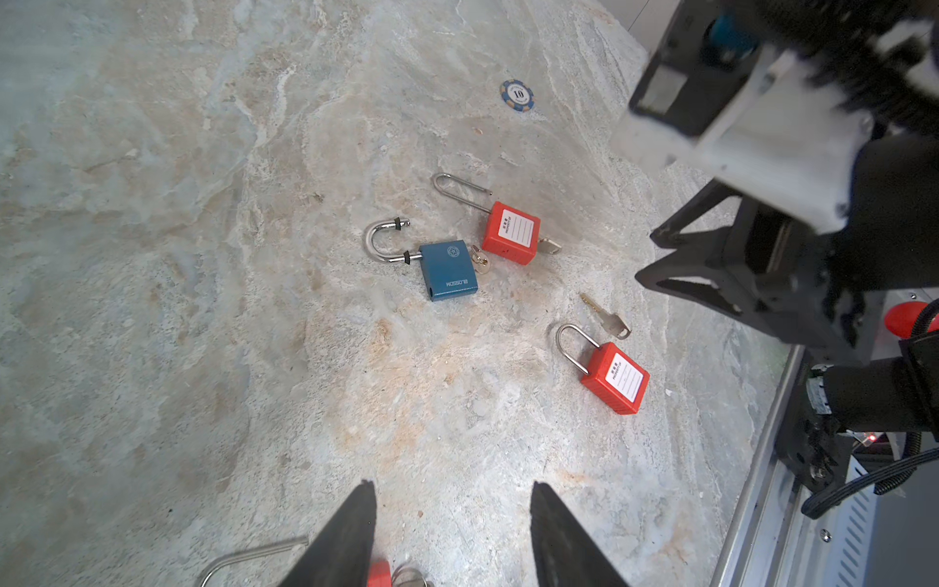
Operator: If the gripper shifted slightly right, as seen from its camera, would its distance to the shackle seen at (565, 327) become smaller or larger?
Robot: smaller
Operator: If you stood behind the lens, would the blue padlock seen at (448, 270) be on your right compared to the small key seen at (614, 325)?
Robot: no
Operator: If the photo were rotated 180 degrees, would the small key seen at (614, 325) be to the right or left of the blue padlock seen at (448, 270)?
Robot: left
